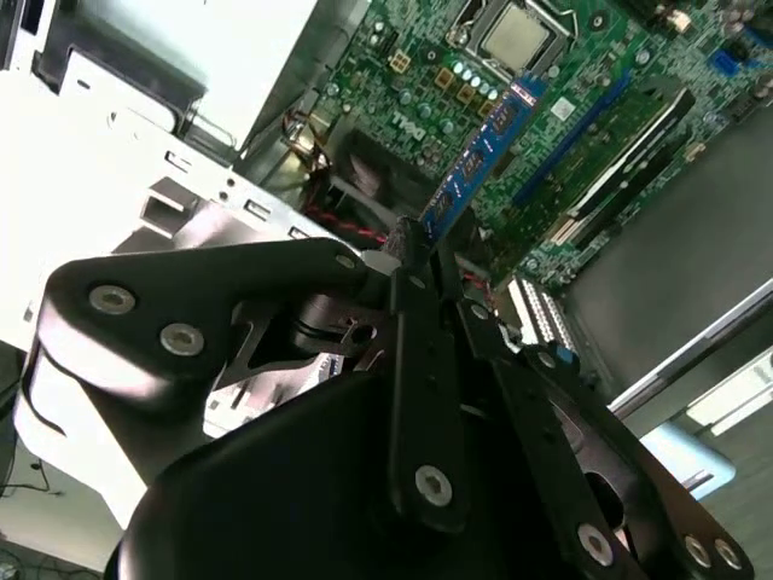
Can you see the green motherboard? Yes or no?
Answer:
Yes.
